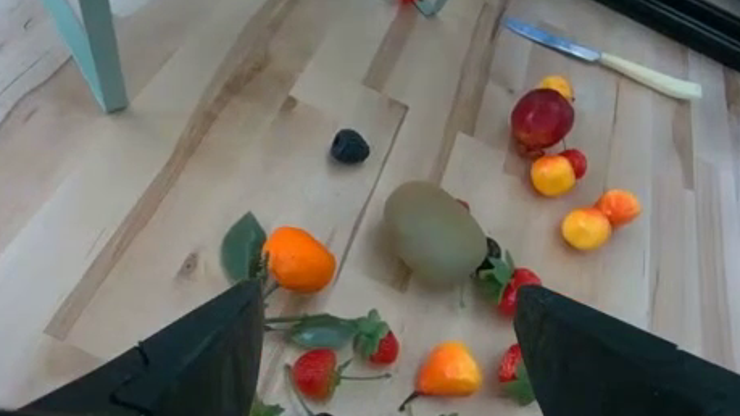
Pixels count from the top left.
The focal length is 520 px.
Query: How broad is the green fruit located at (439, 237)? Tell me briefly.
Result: Probably around 2.0 inches.
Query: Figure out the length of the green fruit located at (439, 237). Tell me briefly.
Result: Best guess, 2.8 inches.
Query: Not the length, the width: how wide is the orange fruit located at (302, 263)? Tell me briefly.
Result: 1.6 inches or so.
